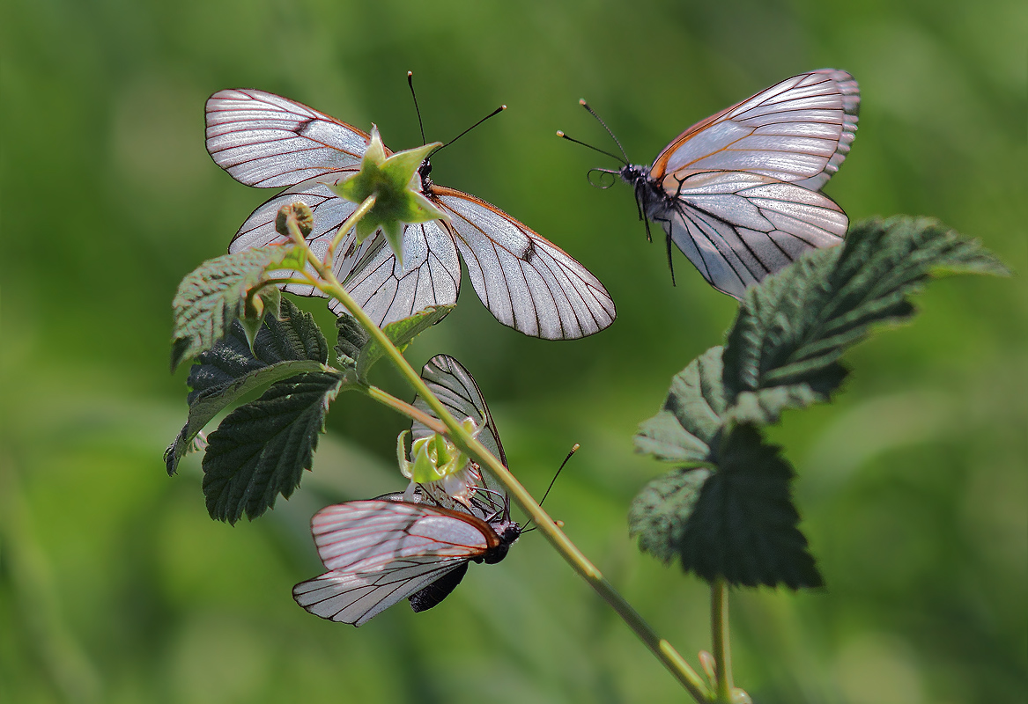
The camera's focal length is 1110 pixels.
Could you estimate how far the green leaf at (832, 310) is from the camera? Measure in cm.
Roughly 13.2 centimetres
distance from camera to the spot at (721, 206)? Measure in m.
Roughly 0.177 metres
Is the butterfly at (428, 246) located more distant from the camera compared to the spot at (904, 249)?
Yep
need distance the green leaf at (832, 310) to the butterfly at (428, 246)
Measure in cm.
Roughly 6.6 centimetres
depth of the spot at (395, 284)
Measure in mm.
Roughly 175 millimetres
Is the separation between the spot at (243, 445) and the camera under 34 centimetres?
Yep
